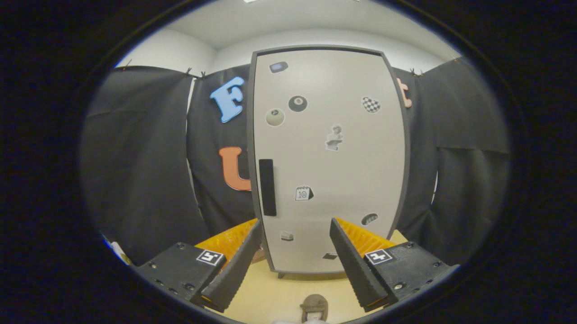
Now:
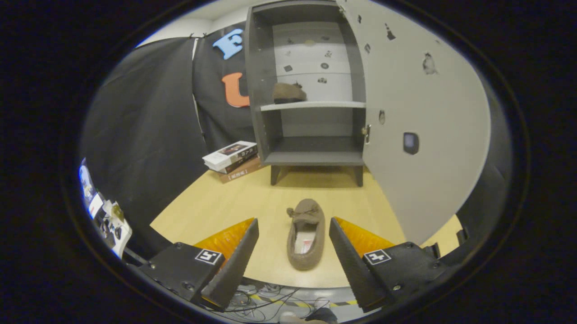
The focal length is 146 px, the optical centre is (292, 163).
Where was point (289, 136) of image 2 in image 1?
hidden
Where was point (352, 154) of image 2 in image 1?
hidden
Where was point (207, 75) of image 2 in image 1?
[201, 142]
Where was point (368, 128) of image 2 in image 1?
hidden
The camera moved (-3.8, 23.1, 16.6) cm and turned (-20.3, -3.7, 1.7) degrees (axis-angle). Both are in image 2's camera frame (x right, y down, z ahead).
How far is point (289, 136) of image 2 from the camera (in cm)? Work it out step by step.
Same point in image 1: hidden, so can't triangulate
Estimated depth ~ 73.6 cm
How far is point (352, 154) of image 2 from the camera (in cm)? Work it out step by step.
Same point in image 1: hidden, so can't triangulate
Estimated depth ~ 50.6 cm
